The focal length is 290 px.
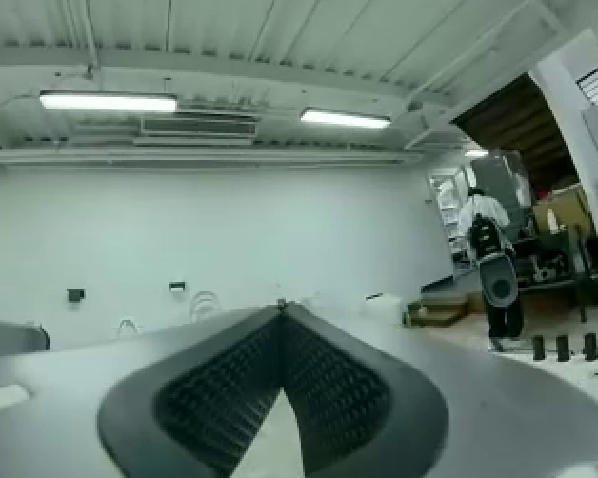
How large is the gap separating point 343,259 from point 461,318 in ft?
5.698

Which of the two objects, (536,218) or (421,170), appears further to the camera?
(421,170)

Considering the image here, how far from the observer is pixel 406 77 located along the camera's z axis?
273.6cm

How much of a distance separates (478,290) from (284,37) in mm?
3917

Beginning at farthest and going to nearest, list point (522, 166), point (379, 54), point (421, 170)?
1. point (421, 170)
2. point (522, 166)
3. point (379, 54)

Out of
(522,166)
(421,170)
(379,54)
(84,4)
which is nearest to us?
(84,4)

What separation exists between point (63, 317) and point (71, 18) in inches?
115.56

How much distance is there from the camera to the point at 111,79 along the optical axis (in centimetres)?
199.6

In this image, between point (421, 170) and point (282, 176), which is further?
point (421, 170)

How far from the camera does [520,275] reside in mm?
2797

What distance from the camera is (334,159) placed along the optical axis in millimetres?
3915

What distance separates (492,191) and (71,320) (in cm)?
514.5

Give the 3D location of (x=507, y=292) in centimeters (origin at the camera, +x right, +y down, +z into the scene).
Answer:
(183.4, 55.4, 231.8)

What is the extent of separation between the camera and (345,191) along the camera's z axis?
169.19 inches

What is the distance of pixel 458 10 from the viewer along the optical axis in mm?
1777

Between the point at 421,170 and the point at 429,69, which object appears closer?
the point at 429,69

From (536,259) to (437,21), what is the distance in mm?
2598

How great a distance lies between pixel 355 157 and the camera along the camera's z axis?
4021mm

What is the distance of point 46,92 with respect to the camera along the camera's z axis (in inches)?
64.57

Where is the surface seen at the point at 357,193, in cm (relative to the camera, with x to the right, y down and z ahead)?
(90.3, -68.6, 437.7)

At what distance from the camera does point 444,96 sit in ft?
10.486

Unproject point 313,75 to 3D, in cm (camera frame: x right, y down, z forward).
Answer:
(14.6, -152.8, 240.7)

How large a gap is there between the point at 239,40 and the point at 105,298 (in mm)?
2968
